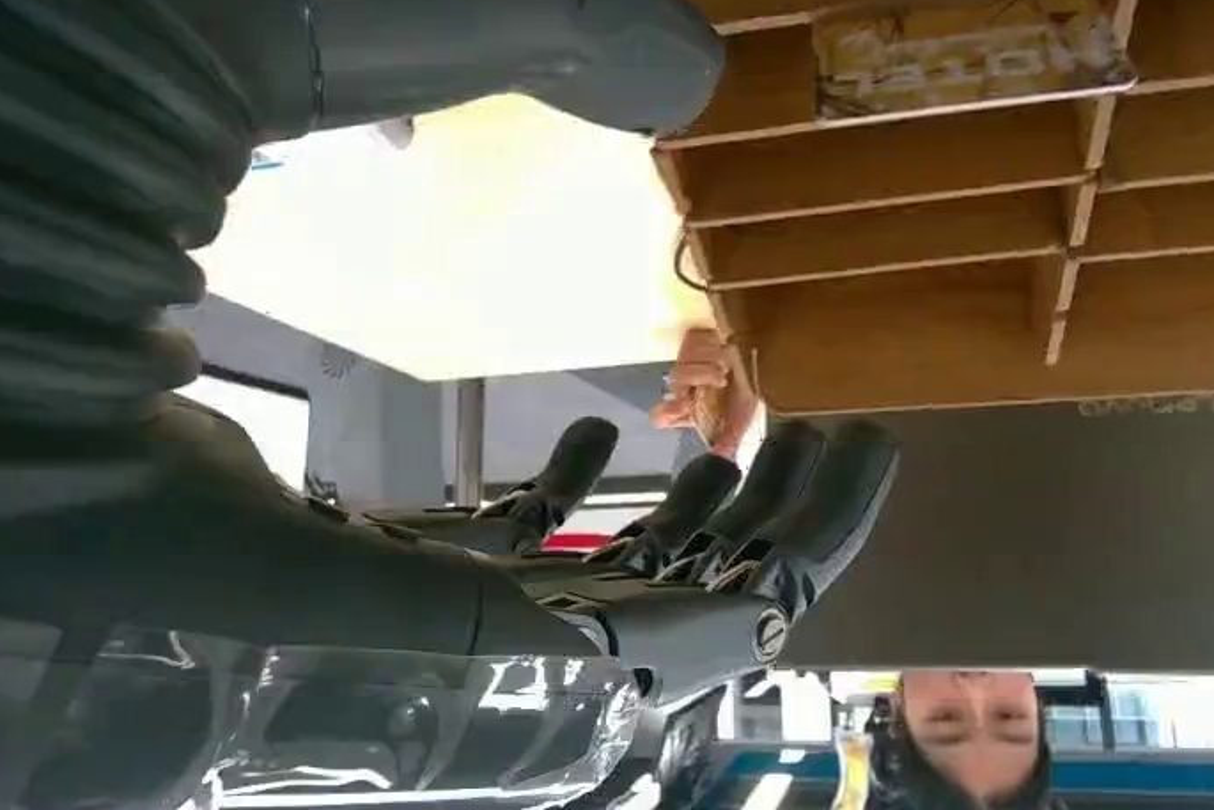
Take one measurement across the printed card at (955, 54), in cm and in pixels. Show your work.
True size ~ 5.4 cm
Endpoints: (818, 70), (1114, 37)
Size in the image = sqrt((1114 - 818)**2 + (70 - 37)**2) = 298 px
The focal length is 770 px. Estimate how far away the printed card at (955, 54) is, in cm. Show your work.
Distance from the camera = focal length * true size / size in the image = 770 * 5.4 / 298 = 14.0 cm
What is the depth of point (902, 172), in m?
0.200
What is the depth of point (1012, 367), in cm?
25.7
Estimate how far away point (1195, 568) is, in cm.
31.2
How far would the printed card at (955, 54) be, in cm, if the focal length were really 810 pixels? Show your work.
Distance from the camera = focal length * true size / size in the image = 810 * 5.4 / 298 = 14.7 cm
